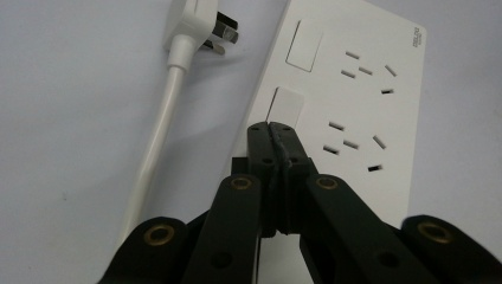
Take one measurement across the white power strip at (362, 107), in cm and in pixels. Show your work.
Physical size ~ 8.4 cm
Edge pixels: (263, 71), (416, 127)
Apparent size = sqrt((416 - 263)**2 + (127 - 71)**2) = 163 px
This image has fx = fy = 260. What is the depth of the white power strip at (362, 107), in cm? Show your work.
Depth = focal length * physical size / apparent size = 260 * 8.4 / 163 = 13.4 cm
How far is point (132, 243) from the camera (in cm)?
5.6
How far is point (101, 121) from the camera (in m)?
0.130
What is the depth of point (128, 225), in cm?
10.1
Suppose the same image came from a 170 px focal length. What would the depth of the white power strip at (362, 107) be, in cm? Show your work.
Depth = focal length * physical size / apparent size = 170 * 8.4 / 163 = 8.8 cm
